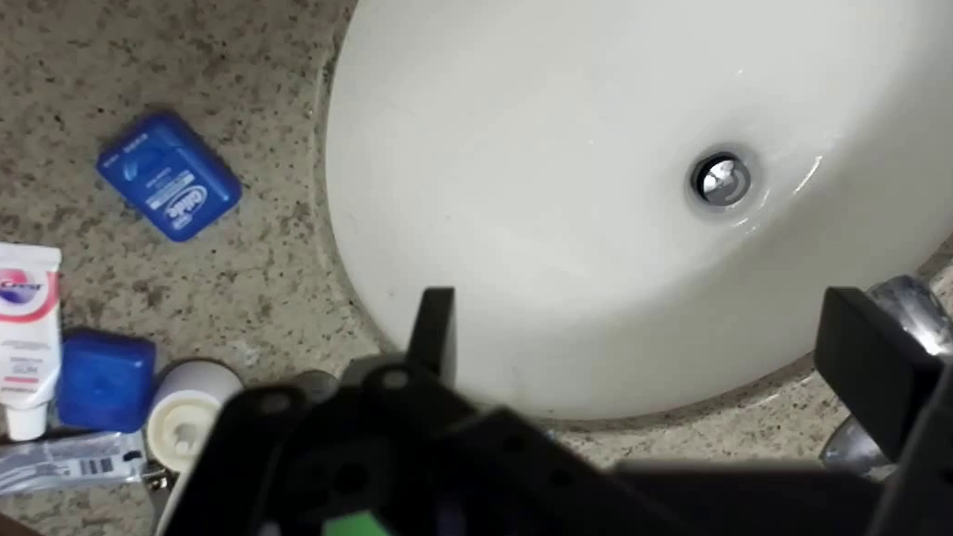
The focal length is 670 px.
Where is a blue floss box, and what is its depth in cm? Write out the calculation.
Position in the image: (162, 168)
Endpoints: (136, 208), (205, 144)
Size in pixels = sqrt((205 - 136)^2 + (208 - 144)^2) = 94 px
Actual size ≈ 4.2 cm
Depth = focal length * actual size / size in pixels = 670 * 4.2 / 94 = 29.9 cm
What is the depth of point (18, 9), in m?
0.286
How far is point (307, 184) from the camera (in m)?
0.330
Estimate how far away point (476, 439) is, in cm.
9.2
